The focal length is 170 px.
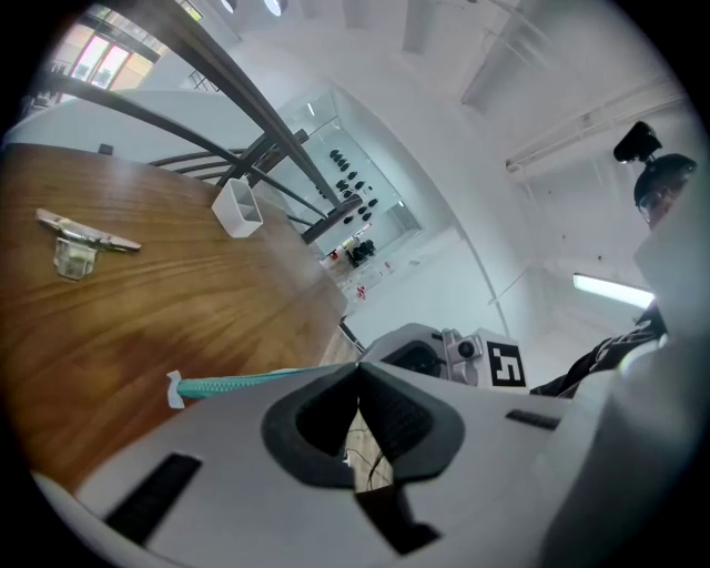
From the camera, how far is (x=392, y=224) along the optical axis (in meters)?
4.737

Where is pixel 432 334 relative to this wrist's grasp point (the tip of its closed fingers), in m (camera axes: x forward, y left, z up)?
(0.065, -0.078, -0.007)

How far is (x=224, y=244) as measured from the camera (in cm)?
32.0

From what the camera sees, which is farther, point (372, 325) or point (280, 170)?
point (280, 170)

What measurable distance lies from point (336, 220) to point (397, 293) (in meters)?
1.252

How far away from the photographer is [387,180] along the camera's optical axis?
11.642 ft

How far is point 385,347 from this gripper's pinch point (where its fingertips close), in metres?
0.040

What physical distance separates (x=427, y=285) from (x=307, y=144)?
13.338 ft

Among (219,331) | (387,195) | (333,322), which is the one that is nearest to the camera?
(219,331)

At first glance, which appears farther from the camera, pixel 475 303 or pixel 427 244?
pixel 427 244

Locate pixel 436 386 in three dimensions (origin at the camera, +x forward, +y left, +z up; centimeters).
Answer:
(6.4, -3.7, -4.8)

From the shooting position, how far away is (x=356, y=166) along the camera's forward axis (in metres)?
3.525

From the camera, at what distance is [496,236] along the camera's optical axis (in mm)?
1814

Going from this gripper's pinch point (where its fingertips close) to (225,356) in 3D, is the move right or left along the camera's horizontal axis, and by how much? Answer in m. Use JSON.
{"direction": "left", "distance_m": 0.203}

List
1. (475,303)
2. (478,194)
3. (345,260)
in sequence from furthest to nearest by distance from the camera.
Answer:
(345,260) → (475,303) → (478,194)

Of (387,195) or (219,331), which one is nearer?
(219,331)

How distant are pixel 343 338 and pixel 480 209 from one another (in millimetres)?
2526

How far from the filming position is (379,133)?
10.009ft

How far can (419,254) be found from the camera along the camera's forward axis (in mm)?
2822

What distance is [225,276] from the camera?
28.3 centimetres

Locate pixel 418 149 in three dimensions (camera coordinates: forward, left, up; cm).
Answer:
(170.2, -79.2, 166.6)

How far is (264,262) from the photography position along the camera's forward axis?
1.407 feet

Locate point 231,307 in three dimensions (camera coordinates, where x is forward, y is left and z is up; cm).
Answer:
(25.9, 22.5, -4.9)

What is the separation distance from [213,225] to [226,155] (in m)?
0.393

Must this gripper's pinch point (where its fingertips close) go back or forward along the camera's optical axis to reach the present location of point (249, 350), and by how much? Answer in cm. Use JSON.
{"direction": "forward", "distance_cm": 13.3}

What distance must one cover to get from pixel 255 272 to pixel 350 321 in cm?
200.9

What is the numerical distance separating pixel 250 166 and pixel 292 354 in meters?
0.759
